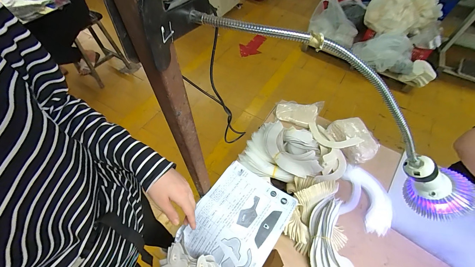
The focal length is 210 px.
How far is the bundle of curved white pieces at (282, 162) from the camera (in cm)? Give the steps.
Opposite edges: (238, 158), (318, 158)
Physical span ≈ 24.4 cm
Span in pixels = 318 - 238 = 80 px
Depth = focal length · physical span / span in pixels = 210 · 24.4 / 80 = 64.0 cm
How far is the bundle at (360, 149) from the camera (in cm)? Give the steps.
Opposite edges: (336, 119), (369, 159)
Physical span ≈ 17.1 cm
Span in pixels = √((369 - 336)² + (159 - 119)²) = 52 px
Depth = focal length · physical span / span in pixels = 210 · 17.1 / 52 = 69.1 cm
